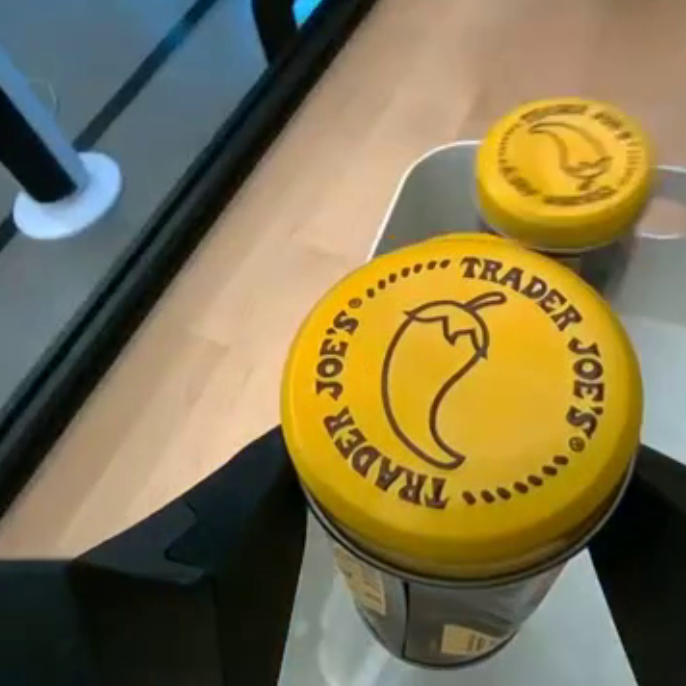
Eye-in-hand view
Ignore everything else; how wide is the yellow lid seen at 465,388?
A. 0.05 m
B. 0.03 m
A
